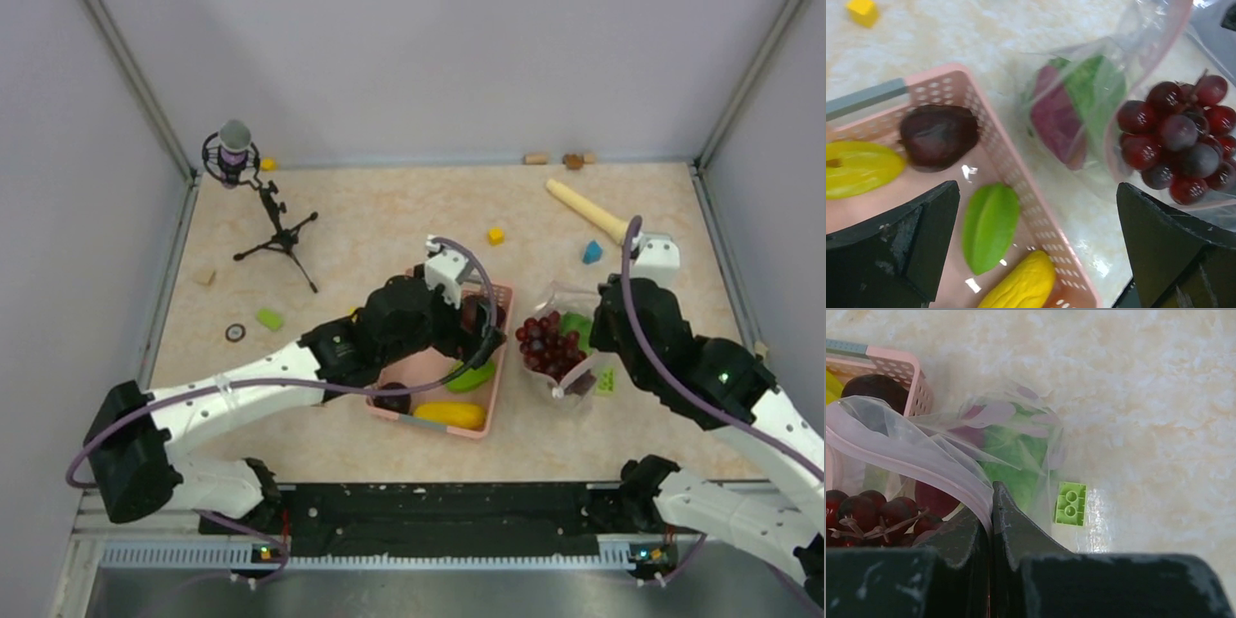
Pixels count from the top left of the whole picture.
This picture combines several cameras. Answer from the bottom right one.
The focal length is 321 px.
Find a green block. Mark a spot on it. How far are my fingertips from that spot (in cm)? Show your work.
Where the fingertips would meet: pixel (992, 486), depth ≈ 14.9 cm
Green block: pixel (1070, 503), depth ≈ 36.5 cm
Ahead = object depth - fingertip depth = 36.5 - 14.9 = 21.6 cm
Right of the fingertips ≈ 8.3 cm
Down from the fingertips ≈ 4.9 cm
Distance = sqrt(ahead^2 + right^2 + down^2) = sqrt(21.6^2 + 8.3^2 + 4.9^2) = 23.7 cm
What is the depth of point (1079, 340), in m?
0.413
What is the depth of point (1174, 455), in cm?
37.8
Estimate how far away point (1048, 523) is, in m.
0.360
